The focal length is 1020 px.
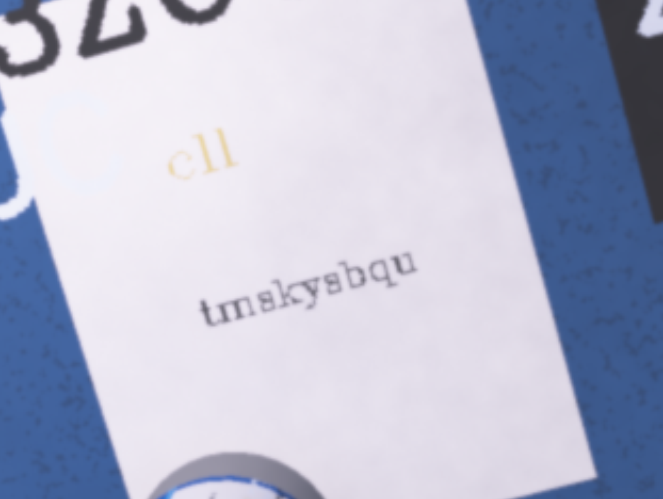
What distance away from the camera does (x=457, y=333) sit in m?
0.264

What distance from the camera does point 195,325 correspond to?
0.267 m

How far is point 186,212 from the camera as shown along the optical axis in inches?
10.28

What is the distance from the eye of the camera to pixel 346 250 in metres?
0.261

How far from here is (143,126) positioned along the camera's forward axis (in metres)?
0.257

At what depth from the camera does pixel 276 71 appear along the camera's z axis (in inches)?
9.94

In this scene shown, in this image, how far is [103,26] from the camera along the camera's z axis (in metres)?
0.252
